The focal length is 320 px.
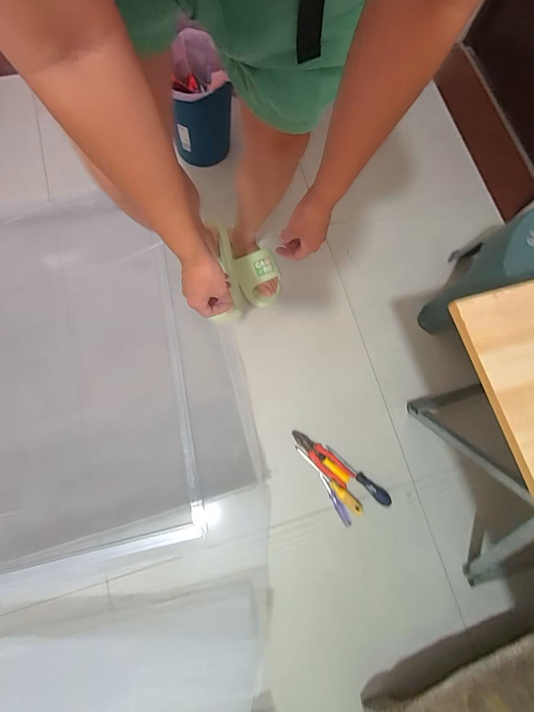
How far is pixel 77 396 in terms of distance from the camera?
91.8 centimetres

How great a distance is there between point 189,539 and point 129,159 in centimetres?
84.2

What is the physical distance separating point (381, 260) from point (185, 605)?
43.35 inches

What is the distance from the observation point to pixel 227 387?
0.89m

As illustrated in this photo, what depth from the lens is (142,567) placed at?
2.635ft

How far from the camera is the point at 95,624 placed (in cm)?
75.9

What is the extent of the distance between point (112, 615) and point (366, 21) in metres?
1.14

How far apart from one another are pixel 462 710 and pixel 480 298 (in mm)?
790

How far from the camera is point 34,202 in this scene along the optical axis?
1.02 metres

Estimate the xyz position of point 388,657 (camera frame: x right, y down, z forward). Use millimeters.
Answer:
(300, 742, 786)

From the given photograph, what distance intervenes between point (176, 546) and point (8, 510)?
0.43 metres

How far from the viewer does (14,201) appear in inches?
39.56

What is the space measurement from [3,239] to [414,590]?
1522 millimetres

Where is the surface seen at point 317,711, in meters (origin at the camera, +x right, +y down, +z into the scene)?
(0.118, 0.834, 0.748)

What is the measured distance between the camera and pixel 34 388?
2.964ft

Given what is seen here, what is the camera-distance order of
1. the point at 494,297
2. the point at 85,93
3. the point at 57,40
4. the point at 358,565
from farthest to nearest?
the point at 358,565
the point at 494,297
the point at 85,93
the point at 57,40

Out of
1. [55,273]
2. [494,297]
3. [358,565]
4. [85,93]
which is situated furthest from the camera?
[55,273]

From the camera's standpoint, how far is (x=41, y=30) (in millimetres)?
197

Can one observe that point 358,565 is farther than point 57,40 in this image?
Yes

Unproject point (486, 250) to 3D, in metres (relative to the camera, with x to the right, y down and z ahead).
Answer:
(0.576, -0.278, 0.843)

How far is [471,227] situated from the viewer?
42.60 inches

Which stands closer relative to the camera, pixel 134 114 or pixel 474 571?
pixel 134 114

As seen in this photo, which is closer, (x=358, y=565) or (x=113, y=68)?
(x=113, y=68)
